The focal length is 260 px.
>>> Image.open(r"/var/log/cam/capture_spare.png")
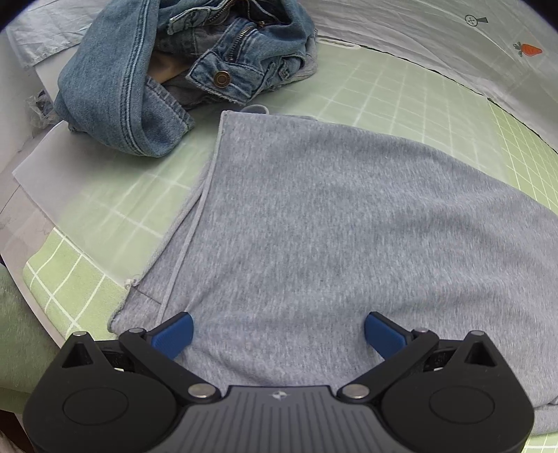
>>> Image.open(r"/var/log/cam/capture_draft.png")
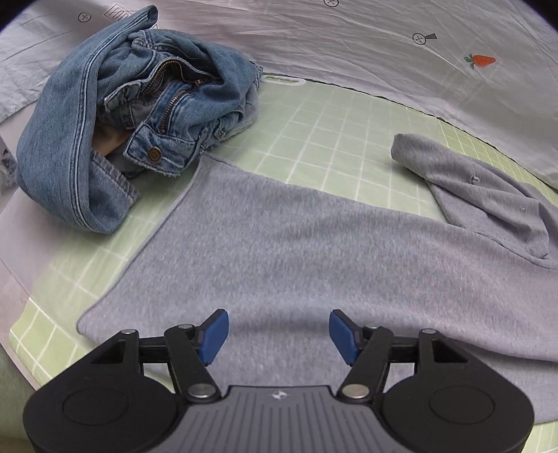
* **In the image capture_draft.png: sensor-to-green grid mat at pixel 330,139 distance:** 33.3 centimetres
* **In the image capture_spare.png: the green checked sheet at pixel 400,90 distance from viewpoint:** 29.5 centimetres
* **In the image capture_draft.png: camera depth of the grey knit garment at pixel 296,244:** 23.8 centimetres
